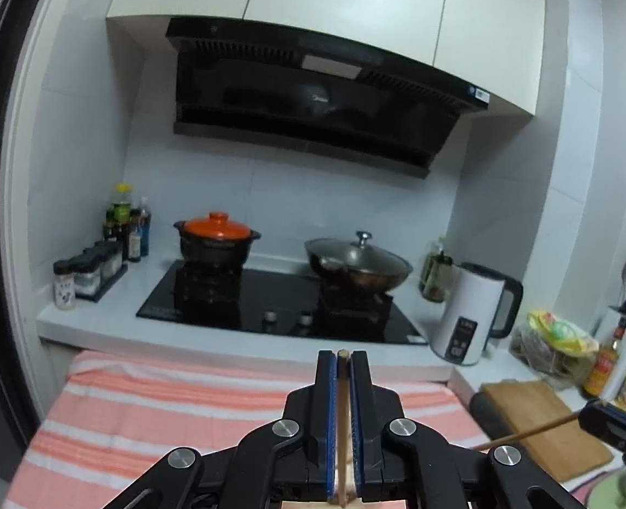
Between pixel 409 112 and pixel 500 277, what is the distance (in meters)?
0.573

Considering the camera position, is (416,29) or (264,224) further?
(264,224)

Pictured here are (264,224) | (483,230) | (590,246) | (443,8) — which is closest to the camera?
(443,8)

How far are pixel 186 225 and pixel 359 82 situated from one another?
637mm

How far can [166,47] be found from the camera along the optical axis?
895 millimetres

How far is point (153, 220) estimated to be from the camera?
1.124 meters

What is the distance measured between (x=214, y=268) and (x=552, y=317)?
0.997 metres

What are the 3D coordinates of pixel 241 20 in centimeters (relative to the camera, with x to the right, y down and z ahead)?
(-18.3, -56.7, 66.2)

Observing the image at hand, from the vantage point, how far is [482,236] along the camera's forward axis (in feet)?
3.453

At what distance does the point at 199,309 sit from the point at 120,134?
2.181 ft

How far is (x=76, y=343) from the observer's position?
23.62 inches

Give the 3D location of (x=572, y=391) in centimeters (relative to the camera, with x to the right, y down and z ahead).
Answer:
(70.5, 36.6, 66.1)

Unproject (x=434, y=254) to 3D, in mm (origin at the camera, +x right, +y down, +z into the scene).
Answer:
(461, -4, 1226)

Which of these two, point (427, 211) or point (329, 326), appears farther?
point (427, 211)

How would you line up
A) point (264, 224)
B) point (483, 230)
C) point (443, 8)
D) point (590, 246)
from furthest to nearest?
1. point (264, 224)
2. point (483, 230)
3. point (590, 246)
4. point (443, 8)

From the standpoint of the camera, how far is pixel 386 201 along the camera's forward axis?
4.038 ft

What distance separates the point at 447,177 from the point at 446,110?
34.5 cm

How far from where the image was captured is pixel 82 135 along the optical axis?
700 millimetres

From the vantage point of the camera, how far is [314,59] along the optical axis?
2.515 feet

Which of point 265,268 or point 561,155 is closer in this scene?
point 561,155

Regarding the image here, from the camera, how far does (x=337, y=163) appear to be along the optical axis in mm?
1170

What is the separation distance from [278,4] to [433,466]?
89.4 centimetres

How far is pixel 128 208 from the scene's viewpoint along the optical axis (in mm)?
971
